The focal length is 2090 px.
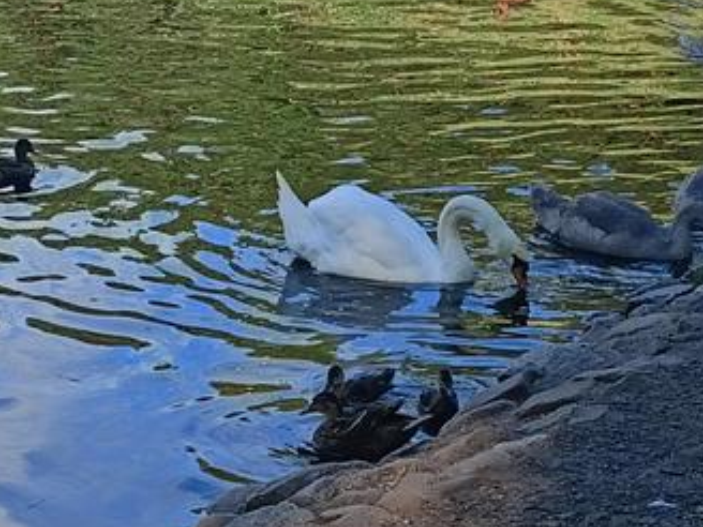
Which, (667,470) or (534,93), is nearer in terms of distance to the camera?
(667,470)

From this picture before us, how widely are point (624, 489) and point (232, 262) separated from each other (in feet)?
15.9

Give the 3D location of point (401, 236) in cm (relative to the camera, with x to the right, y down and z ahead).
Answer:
(24, -13, 999)

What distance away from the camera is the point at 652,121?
1289 cm

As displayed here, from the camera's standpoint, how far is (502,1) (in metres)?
15.9

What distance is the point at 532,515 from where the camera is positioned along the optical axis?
18.3ft

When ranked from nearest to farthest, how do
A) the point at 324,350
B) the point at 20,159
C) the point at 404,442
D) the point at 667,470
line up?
the point at 667,470 < the point at 404,442 < the point at 324,350 < the point at 20,159

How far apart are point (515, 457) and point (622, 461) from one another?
0.98 ft

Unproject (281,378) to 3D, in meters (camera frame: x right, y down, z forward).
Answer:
(-0.29, 0.48, 8.80)

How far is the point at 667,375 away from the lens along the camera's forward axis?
656cm

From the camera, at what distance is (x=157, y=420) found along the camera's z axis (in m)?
8.38

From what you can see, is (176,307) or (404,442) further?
(176,307)

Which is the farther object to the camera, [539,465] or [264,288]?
[264,288]

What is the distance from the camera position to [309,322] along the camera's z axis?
31.5 feet

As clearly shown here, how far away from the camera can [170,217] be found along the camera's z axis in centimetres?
1092

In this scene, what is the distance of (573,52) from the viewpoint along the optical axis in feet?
47.7

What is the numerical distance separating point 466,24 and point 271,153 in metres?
3.65

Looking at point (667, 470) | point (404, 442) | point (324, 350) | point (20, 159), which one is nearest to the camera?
point (667, 470)

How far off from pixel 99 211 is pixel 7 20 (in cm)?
525

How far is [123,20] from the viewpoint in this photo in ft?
52.3

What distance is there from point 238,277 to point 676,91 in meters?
4.51

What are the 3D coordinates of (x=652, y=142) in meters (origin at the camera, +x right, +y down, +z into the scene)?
(1.79, -0.72, 12.48)

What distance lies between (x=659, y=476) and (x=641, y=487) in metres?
0.09
